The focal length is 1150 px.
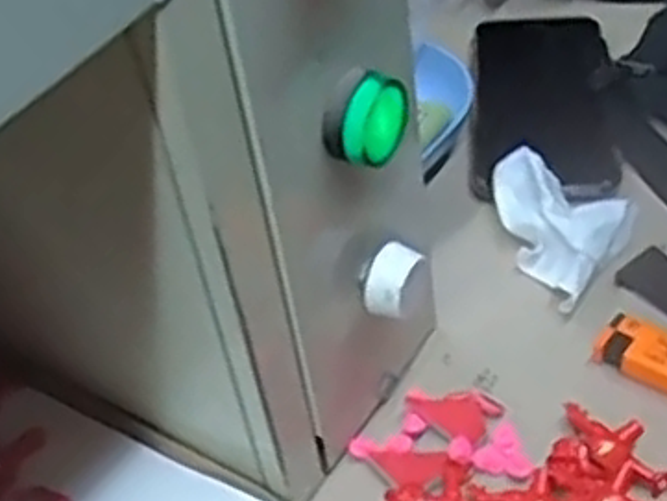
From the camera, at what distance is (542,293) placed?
48.7cm

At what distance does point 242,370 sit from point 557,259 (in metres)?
0.175

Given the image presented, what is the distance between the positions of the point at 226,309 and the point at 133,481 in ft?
0.349

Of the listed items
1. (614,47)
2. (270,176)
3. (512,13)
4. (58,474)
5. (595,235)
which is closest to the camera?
(270,176)

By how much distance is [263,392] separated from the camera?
37.5cm

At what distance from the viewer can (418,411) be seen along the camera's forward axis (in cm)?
44.7

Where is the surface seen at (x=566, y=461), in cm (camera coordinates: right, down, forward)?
(8.5, 7.7, 41.1)

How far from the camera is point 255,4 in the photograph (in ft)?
1.003

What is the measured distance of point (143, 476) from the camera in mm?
423

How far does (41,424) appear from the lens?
0.446 meters

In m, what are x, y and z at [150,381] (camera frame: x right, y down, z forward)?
(-0.066, 0.048, 0.417)

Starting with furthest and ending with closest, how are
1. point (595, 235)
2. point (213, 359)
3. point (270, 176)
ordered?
point (595, 235) → point (213, 359) → point (270, 176)

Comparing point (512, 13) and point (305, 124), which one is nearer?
point (305, 124)

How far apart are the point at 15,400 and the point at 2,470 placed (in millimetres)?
37

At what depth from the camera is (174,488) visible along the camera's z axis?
1.369 feet

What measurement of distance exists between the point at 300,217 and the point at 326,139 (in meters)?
0.025

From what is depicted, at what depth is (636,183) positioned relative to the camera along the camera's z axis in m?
0.536

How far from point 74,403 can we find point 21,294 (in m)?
0.057

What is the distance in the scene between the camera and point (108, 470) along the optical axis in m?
0.427

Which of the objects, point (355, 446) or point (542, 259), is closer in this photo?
point (355, 446)

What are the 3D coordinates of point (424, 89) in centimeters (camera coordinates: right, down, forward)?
(4.6, -8.0, 58.0)

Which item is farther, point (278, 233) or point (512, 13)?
point (512, 13)

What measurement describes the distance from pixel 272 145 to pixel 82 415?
0.557 ft
